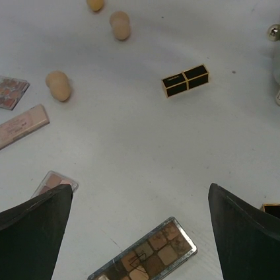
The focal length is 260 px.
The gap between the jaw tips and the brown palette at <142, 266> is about 7.6 in.
